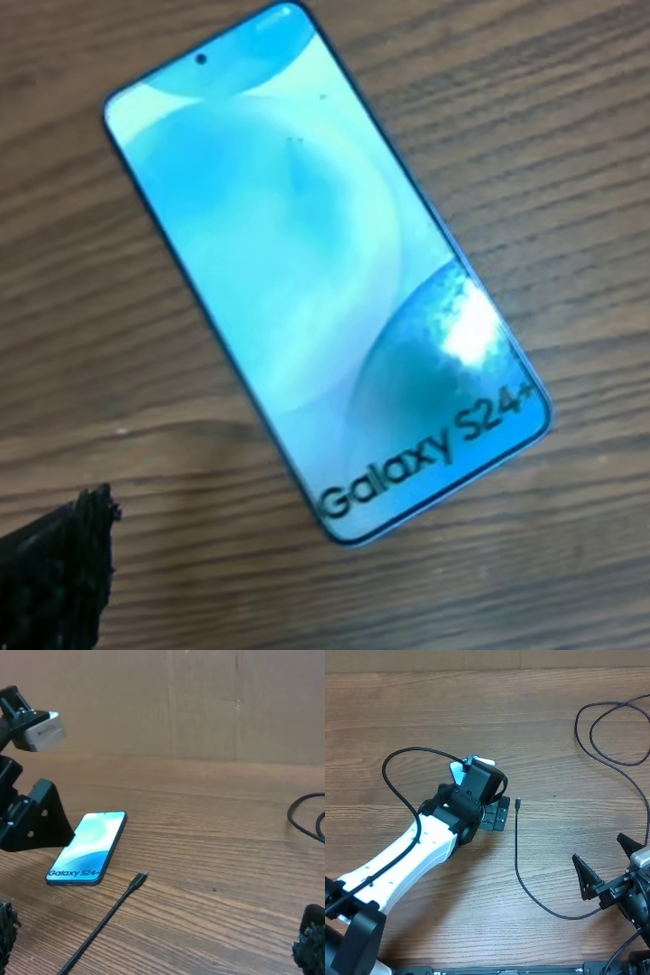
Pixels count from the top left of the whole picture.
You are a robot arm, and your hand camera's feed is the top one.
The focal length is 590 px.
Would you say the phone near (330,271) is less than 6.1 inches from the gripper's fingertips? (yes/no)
yes
